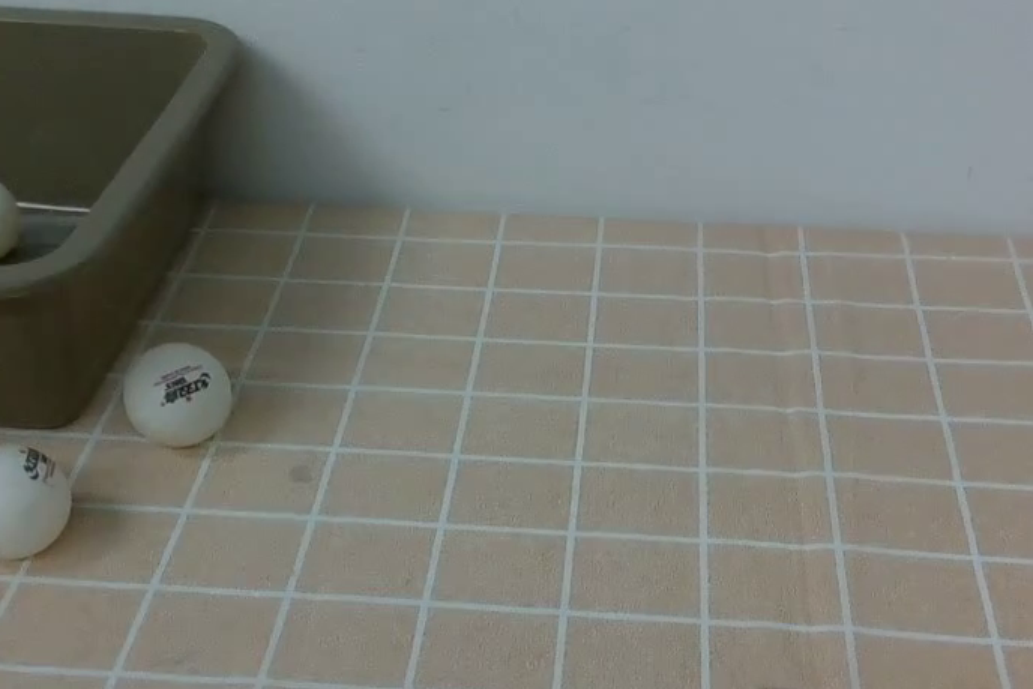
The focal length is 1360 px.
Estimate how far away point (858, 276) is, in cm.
62.3
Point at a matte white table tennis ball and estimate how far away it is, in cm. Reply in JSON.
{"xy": [176, 391], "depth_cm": 50.8}
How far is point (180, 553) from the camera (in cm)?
48.8
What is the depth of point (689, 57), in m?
0.611
